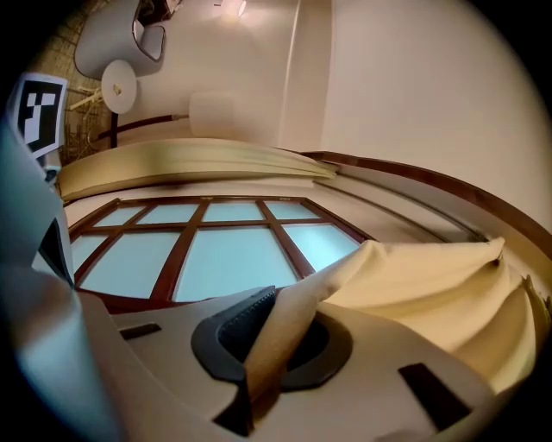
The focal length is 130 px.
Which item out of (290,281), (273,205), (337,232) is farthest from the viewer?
(273,205)

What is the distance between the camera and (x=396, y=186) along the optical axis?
1.791 ft

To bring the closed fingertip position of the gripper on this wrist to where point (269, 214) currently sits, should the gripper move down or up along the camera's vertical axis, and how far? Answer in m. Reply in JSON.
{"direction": "up", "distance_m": 0.081}

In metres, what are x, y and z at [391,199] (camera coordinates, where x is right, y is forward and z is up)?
(0.625, 0.583, 0.123)

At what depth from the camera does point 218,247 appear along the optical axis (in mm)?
291

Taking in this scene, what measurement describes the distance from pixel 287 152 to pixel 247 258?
72.4 centimetres

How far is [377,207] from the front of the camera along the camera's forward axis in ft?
2.182

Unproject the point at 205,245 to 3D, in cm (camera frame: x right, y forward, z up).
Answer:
(-17.5, 28.9, -5.7)

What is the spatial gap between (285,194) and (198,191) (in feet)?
1.637

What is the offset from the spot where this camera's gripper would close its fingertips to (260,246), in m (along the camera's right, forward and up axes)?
(-0.037, 0.208, -0.007)

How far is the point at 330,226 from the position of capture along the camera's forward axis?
46.0 centimetres

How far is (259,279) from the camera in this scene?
0.224 m

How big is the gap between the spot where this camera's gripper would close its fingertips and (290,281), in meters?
0.134

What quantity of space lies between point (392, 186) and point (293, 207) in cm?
57.3

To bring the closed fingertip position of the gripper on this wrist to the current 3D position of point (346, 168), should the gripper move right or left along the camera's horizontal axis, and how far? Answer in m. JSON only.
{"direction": "right", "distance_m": 0.519}

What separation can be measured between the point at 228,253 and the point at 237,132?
148.6 cm

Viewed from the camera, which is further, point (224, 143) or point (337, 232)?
point (224, 143)

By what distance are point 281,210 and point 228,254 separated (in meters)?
0.325

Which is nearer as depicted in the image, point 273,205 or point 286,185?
point 273,205

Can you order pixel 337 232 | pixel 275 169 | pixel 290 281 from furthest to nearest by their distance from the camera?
pixel 275 169
pixel 337 232
pixel 290 281

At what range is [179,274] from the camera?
7.83 inches

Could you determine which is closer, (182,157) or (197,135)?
(182,157)

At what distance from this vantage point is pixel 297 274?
0.240 metres

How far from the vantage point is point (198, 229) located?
347mm

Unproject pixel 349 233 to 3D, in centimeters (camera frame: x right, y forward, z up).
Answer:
(24.4, 41.0, -3.9)

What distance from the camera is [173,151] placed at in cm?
55.7

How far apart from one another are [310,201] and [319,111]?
155.0 cm
